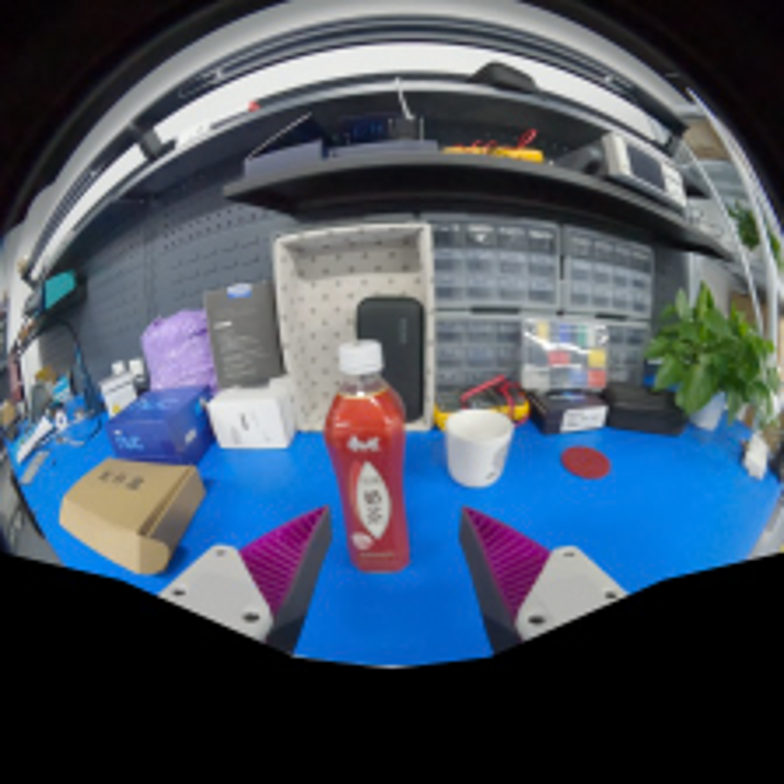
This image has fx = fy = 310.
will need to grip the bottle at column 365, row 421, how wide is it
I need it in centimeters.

5.4 centimeters.

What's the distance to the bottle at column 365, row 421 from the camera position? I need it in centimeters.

20.5 centimeters.

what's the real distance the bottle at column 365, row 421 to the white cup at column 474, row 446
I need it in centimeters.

19.1 centimeters.

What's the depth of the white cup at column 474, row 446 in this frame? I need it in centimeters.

35.1 centimeters.

